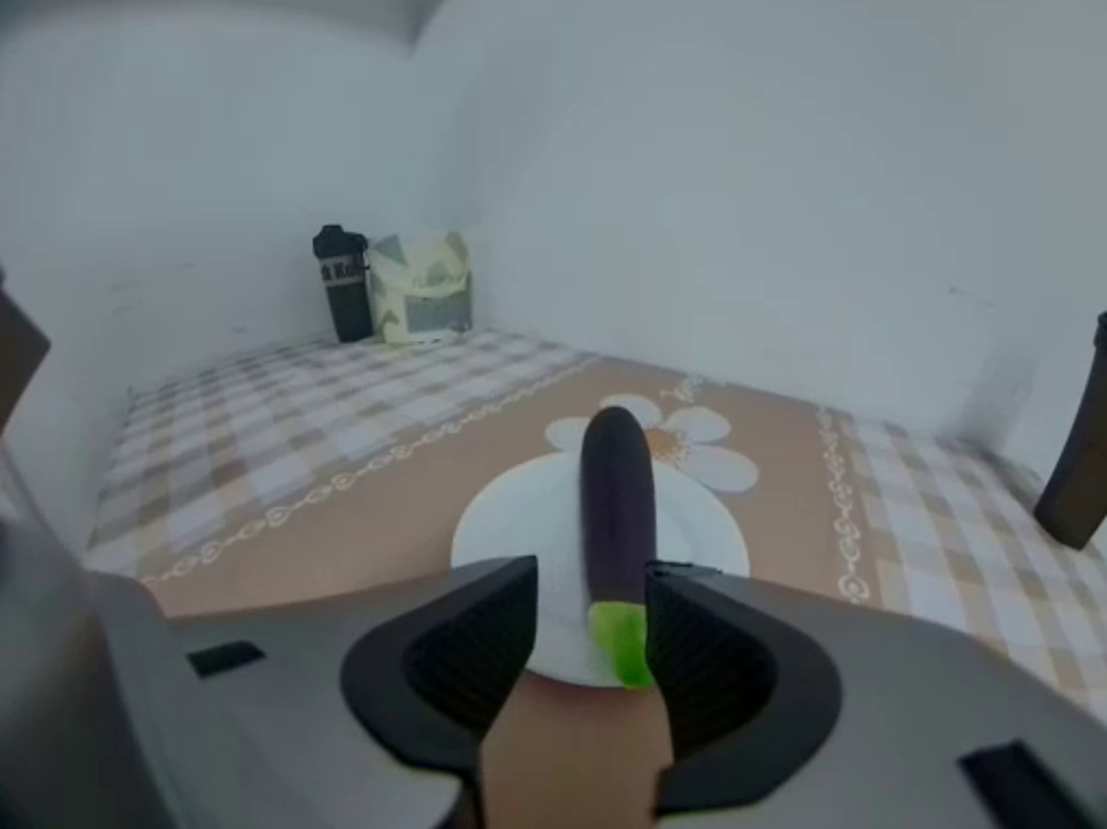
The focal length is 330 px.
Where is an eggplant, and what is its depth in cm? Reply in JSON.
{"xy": [620, 545], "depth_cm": 13.9}
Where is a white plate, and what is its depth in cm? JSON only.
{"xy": [523, 510], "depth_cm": 18.5}
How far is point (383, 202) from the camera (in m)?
0.618
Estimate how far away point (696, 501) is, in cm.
19.4
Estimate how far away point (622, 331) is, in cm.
50.9
